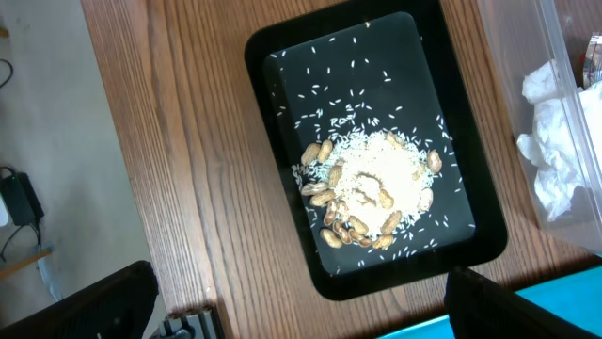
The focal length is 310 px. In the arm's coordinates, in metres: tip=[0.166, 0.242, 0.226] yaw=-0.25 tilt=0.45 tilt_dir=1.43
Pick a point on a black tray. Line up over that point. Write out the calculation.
Black tray: pixel (282, 57)
Spot straight below the gripper: (311, 199)
Offset right in the picture ≈ -0.032 m
Offset up in the picture ≈ 0.151 m
Picture right, in the arm's axes = (cos(yaw), sin(yaw)) = (cos(-0.25), sin(-0.25)) = (0.969, -0.247)
Picture up, in the arm's axes = (-sin(yaw), cos(yaw)) = (0.247, 0.969)
Move = offset right * picture right + offset up * picture up = -0.032 * (0.969, -0.247) + 0.151 * (0.247, 0.969) = (0.006, 0.154) m
New position = tip + move = (0.166, 0.242) + (0.006, 0.154) = (0.172, 0.396) m
Length of the move = sqrt(0.006^2 + 0.154^2) = 0.154 m
Lined up to begin with (within 0.02 m)? 0.154 >= 0.02, so no
